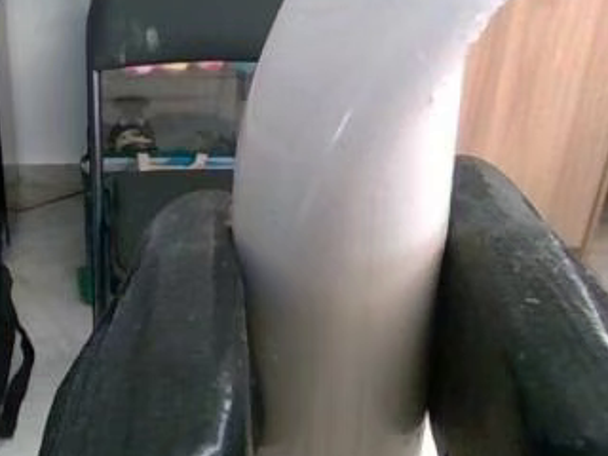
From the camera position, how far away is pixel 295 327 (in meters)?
0.076

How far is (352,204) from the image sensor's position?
68mm

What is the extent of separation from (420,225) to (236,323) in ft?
0.062

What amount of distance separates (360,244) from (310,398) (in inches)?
0.78

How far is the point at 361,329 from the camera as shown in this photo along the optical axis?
75 mm

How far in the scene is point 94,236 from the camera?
43.16 inches

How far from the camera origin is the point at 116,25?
3.535ft

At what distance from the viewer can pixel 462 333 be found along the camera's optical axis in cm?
7.2

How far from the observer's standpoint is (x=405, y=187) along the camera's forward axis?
0.225 feet

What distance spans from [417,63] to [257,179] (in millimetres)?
19

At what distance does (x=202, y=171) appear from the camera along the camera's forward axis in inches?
47.68

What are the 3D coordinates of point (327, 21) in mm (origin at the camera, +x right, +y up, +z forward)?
(2, 18, 67)

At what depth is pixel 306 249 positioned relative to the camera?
7.1 centimetres

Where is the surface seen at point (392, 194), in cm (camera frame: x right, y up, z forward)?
(0.8, 0.3, 6.8)

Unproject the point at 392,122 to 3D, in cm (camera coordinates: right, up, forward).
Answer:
(0.7, 0.9, 6.6)
